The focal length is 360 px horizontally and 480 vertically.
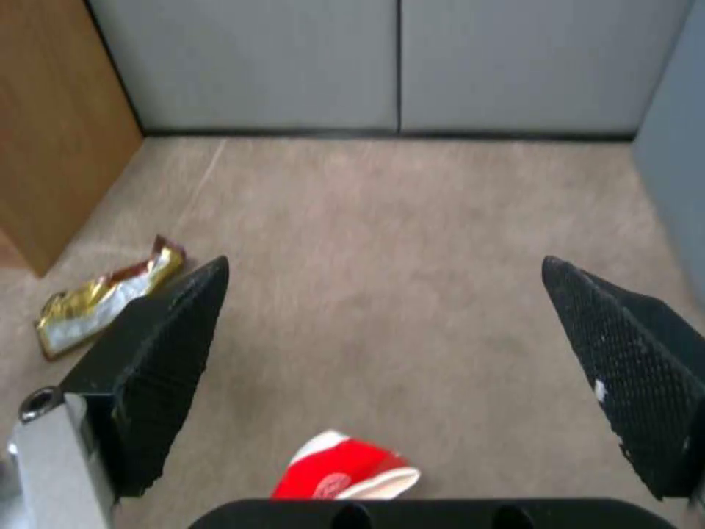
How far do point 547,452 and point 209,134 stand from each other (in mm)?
735

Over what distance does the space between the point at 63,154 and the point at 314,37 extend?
46.2cm

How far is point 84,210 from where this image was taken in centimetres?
64.9

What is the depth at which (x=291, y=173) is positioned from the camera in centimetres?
65.1

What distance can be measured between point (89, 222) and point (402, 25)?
59.8 cm

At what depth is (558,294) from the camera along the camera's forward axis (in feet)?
0.365

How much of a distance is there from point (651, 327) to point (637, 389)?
0.011 metres

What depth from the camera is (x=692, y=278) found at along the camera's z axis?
43.6 cm

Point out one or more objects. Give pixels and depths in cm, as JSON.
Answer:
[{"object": "gold wrapper", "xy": [103, 302], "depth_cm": 49.9}]

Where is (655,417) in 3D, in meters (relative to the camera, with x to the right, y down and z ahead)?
(0.066, 0.025, 0.077)

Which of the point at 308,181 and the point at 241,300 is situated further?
the point at 308,181

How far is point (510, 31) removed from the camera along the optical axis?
1.762 feet

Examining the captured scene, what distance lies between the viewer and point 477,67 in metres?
0.578

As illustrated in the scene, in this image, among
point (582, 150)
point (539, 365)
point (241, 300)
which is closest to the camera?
point (539, 365)

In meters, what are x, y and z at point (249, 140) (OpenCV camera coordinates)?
(-0.212, -0.187, 0.729)

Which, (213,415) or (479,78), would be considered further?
(479,78)

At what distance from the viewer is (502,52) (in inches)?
21.92

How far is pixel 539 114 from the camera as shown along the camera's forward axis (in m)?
0.601
